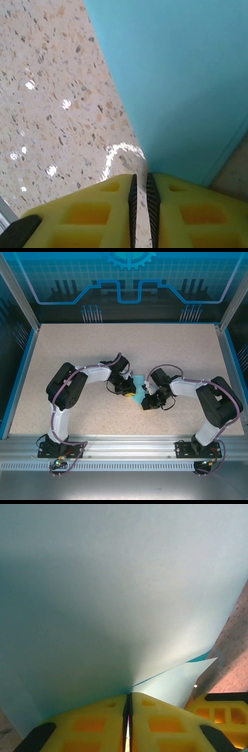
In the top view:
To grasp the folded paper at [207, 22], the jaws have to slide right.
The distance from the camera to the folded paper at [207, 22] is 62 mm.
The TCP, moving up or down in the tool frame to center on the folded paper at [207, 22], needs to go 58 mm up.
